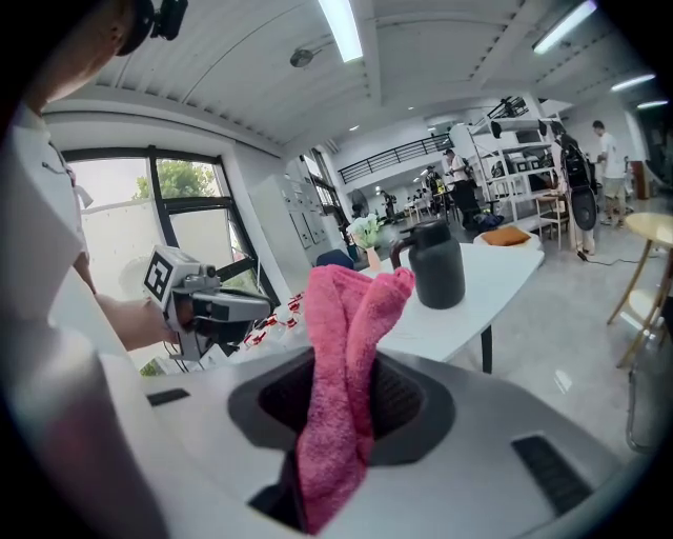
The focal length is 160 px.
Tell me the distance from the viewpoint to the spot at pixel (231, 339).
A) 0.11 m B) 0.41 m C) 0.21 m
C)
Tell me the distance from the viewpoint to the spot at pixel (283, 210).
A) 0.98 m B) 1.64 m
B)
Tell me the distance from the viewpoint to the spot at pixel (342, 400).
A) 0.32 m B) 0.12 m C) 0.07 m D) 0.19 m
C)
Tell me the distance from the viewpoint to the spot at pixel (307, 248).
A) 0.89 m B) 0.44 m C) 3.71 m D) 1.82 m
D)
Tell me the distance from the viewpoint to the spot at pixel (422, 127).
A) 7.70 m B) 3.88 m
B)
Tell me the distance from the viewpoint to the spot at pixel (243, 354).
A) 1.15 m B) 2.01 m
A)
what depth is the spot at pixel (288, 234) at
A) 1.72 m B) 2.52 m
A)
